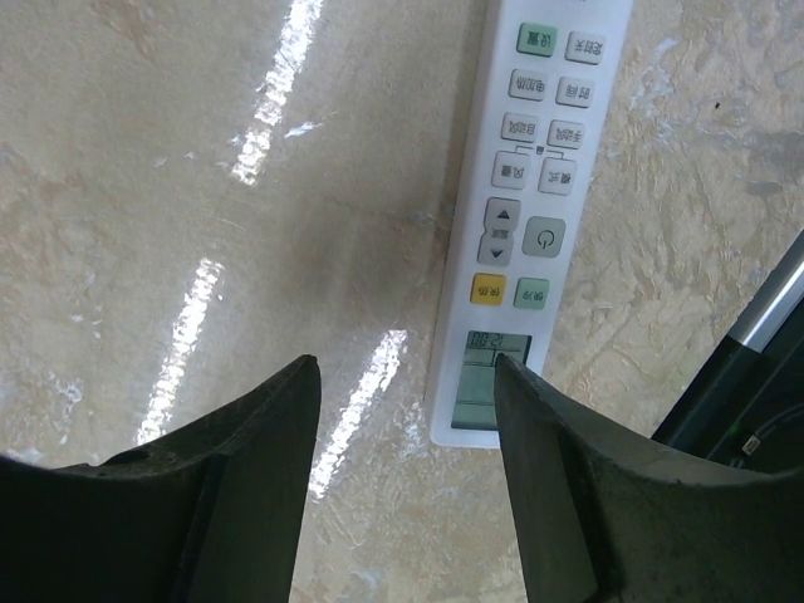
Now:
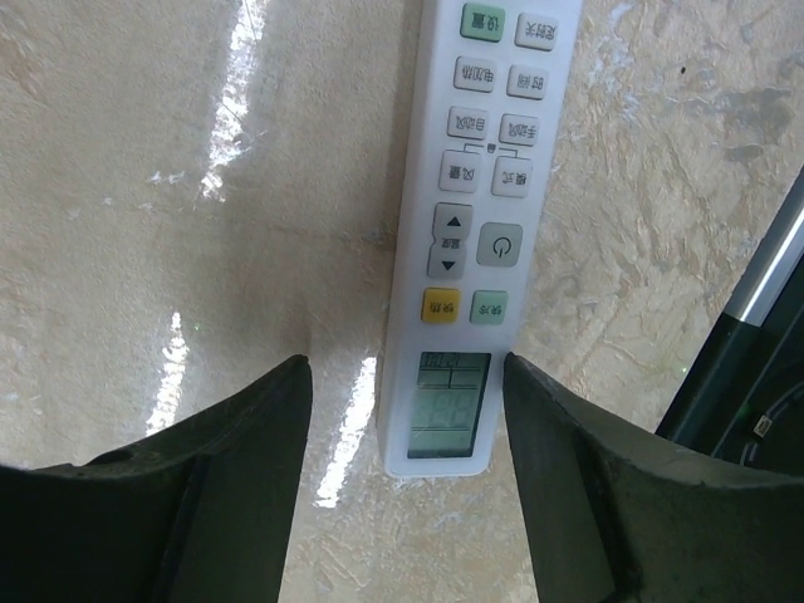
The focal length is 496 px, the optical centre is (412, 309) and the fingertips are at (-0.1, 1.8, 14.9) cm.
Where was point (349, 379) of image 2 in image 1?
[375, 346]
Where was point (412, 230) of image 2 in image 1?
[466, 220]
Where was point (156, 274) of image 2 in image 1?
[220, 226]
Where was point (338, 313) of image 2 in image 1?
[375, 284]
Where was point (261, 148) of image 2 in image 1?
[331, 126]
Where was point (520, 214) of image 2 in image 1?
[564, 209]
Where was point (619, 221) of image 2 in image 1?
[641, 236]
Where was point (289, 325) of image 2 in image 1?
[329, 290]
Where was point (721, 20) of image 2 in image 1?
[758, 65]
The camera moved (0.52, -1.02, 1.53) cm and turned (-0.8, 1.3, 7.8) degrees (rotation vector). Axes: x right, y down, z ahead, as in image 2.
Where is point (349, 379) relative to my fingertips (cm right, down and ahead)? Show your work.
Same point in image 1: (375, 346)
Lens distortion: small
With the camera's turn undone = (375, 346) rotated by (0.8, -1.3, -7.8) degrees = (369, 345)
Shift in y = 345 - 379 = -34 px
Pixels from centre = 345 - 309 = 36 px
Depth = (focal length × move down - pixels from centre × move ahead) / shift = (496 × (-1.02) - 36 × 1.53) / (-34) = (-505.92 - 55.08) / (-34) = -561 / (-34) = 16.5 cm
Right of the camera = (x - centre x) × depth / focal length = (349 - 412) × 16.5 / 496 = -2.1 cm
Down from the camera = (y - centre y) × depth / focal length = (379 - 309) × 16.5 / 496 = 2.3 cm
From the fingertips = (right, down, depth) - fingertips = (-2.1, 2.3, 16.5) - (-0.1, 1.8, 14.9) = (-2.0, 0.5, 1.6) cm
Between the fingers? maybe
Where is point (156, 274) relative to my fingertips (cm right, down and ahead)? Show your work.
Same point in image 1: (220, 226)
Lens distortion: small
With the camera's turn undone = (220, 226) rotated by (0.8, -1.3, -7.8) degrees = (196, 246)
Shift in x = 196 - 156 = 40 px
Pixels from centre = 196 - 412 = -216 px
Depth = (focal length × move right - pixels from centre × move ahead) / shift = (496 × 0.52 - (-216) × 1.53) / 40 = (257.92 - (-330.48)) / 40 = 588.4 / 40 = 14.7 cm
Right of the camera = (x - centre x) × depth / focal length = (156 - 412) × 14.7 / 496 = -7.6 cm
Down from the camera = (y - centre y) × depth / focal length = (274 - 309) × 14.7 / 496 = -1.0 cm
From the fingertips = (right, down, depth) - fingertips = (-7.6, -1.0, 14.7) - (-0.1, 1.8, 14.9) = (-7.5, -2.8, -0.2) cm
Between the fingers? no
